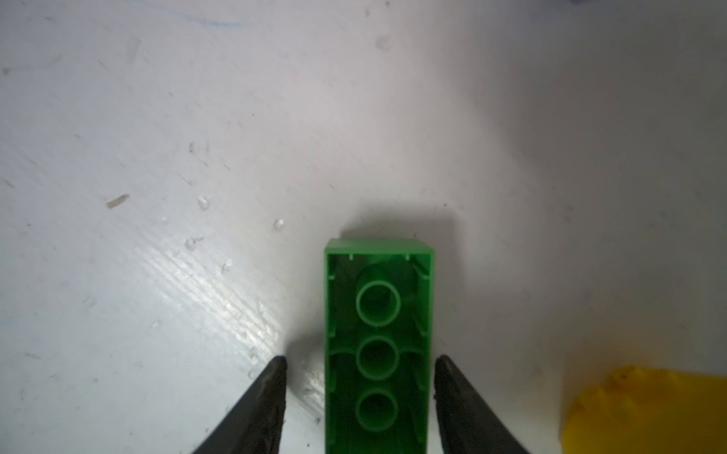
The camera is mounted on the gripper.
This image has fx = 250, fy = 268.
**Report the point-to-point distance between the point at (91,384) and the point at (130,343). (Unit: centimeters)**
2.1 centimetres

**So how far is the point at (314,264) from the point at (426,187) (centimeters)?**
4.9 centimetres

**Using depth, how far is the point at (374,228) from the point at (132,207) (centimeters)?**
8.5 centimetres

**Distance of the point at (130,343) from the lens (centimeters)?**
9.4 centimetres

